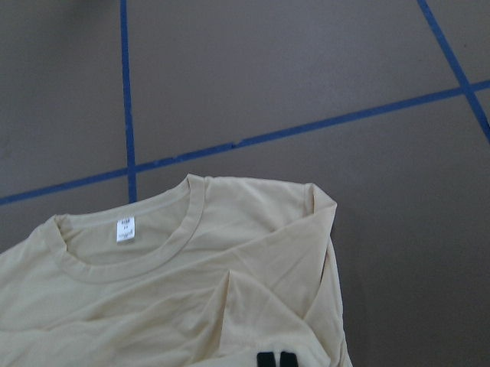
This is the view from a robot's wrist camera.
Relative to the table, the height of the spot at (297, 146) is 0.0 cm.
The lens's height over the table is 35.7 cm.
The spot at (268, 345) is 2.0 cm above the table.
